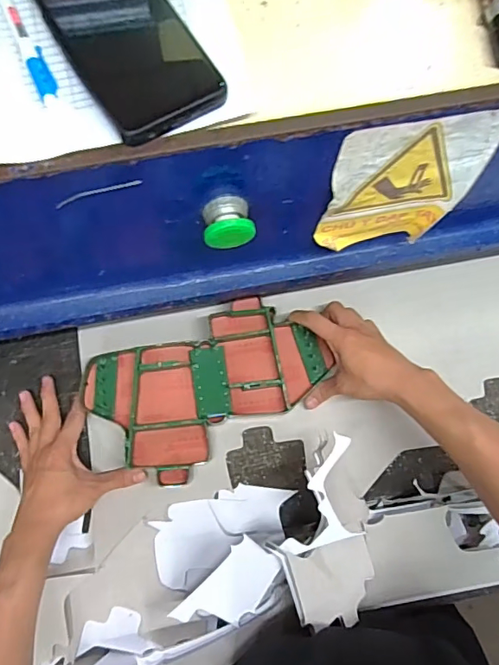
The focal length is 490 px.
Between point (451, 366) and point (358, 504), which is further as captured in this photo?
point (451, 366)

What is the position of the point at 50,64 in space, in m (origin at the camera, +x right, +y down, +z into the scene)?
(-0.129, -0.173, 0.343)

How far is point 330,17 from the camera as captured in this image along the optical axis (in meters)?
0.36

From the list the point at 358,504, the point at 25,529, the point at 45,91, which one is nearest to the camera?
the point at 45,91

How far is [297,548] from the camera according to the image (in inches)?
17.83

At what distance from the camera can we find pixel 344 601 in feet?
1.59

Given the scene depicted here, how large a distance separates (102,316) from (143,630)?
0.34 metres

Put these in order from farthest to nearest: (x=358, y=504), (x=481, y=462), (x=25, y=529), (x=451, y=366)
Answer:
(x=451, y=366)
(x=358, y=504)
(x=25, y=529)
(x=481, y=462)

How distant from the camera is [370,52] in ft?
1.16

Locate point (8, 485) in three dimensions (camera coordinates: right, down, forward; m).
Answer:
(-0.284, 0.183, 0.573)

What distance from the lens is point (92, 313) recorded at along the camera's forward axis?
498 millimetres

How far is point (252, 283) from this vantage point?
507mm

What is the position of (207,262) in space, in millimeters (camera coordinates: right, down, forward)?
(-41, -67, 500)

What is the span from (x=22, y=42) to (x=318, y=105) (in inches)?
7.77

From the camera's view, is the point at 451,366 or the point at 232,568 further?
the point at 451,366

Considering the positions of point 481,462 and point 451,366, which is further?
point 451,366

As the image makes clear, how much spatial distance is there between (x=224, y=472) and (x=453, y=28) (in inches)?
18.30

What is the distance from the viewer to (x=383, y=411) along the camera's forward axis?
1.898ft

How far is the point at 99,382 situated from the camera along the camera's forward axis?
22.62 inches

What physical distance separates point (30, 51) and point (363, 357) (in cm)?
38.9

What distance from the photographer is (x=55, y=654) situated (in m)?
0.51

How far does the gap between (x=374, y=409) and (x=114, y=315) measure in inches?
12.32

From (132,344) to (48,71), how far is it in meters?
0.34
